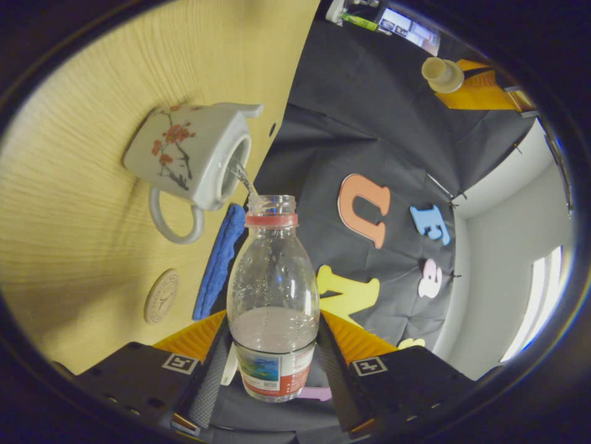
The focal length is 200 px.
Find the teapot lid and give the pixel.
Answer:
(441, 74)

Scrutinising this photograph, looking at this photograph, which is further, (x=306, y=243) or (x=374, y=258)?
(x=374, y=258)

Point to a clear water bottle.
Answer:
(272, 277)

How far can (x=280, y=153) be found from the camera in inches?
32.92

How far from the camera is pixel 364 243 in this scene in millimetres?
835

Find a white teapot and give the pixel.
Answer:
[189, 154]

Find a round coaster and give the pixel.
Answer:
[160,296]

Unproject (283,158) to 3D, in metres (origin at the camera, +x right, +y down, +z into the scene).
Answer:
(-0.049, -0.319, 0.832)

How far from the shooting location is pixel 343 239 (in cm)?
80.4

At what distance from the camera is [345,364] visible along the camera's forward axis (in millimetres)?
70

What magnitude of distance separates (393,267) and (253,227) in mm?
915

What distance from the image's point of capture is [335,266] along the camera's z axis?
2.468 ft

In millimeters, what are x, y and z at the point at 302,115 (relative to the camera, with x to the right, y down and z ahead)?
(51, -649, 927)

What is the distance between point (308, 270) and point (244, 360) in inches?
3.39

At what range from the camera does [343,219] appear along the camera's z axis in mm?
831

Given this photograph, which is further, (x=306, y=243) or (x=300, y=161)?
(x=300, y=161)

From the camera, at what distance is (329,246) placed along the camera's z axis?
0.772 meters

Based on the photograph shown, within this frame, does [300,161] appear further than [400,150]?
No

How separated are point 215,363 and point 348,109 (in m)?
1.160

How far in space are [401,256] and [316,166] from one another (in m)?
0.648

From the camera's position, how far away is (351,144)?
0.977m
